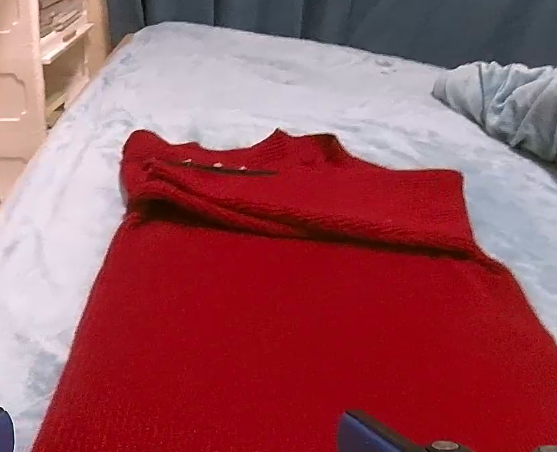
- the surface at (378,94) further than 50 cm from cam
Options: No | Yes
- Yes
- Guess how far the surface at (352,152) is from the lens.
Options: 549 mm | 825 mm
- 825 mm
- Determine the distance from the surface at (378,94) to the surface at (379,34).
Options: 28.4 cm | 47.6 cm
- 47.6 cm
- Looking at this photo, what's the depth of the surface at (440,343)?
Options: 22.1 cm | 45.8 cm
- 45.8 cm
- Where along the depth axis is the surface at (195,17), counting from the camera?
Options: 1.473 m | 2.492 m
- 1.473 m
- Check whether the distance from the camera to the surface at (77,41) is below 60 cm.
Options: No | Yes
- No
